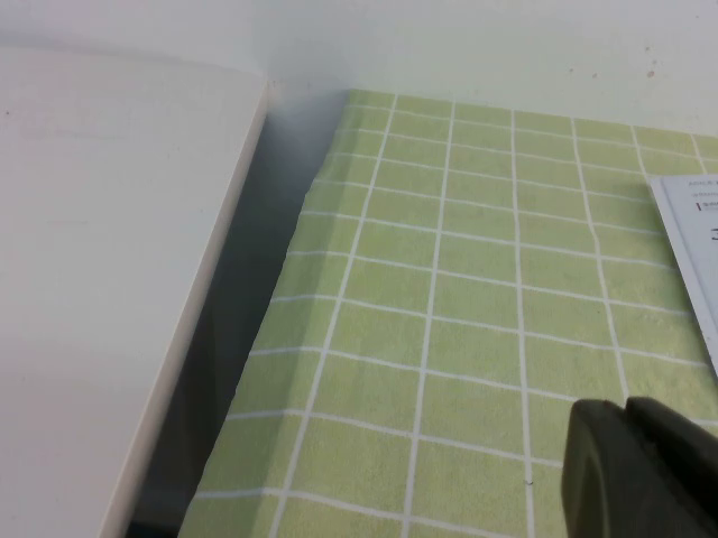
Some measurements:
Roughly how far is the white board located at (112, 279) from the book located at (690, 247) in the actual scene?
33.5 cm
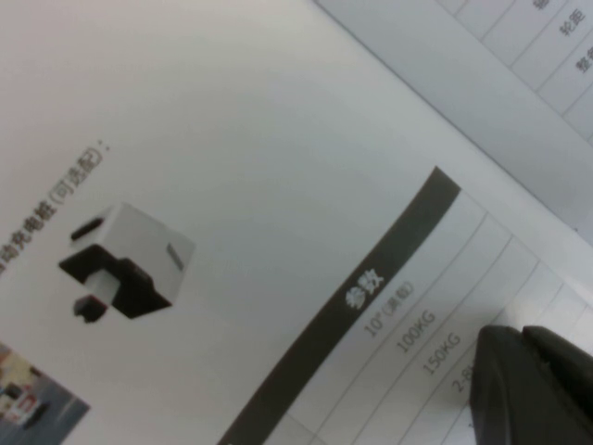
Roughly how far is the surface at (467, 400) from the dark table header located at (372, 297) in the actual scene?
3.1 cm
